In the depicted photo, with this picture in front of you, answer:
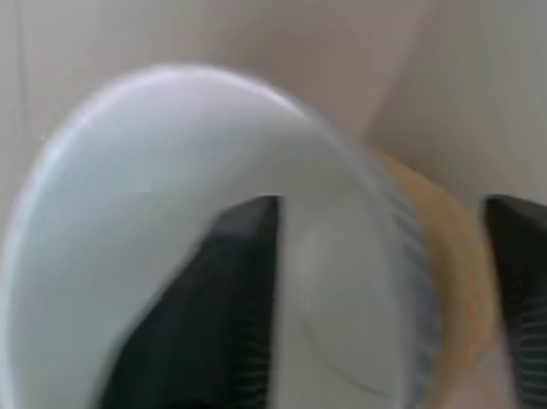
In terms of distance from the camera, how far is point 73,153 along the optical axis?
0.116 meters

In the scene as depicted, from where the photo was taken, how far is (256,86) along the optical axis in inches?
3.84

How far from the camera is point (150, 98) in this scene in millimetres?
109

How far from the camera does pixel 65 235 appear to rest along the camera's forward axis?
0.123 metres

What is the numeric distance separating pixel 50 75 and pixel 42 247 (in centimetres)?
14.2

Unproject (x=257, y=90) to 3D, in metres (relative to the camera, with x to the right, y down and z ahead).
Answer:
(-0.002, -0.017, 0.099)

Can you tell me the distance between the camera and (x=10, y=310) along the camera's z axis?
12.1 centimetres

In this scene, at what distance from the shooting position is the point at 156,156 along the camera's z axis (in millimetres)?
123

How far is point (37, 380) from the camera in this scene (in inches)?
4.77

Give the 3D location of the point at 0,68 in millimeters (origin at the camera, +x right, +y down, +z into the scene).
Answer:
(-108, -54, 262)

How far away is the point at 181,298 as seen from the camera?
0.241 feet

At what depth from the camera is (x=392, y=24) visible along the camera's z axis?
6.66 inches

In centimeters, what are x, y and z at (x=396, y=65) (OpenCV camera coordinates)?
(3.2, -3.7, 16.8)

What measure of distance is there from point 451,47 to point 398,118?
0.073 feet
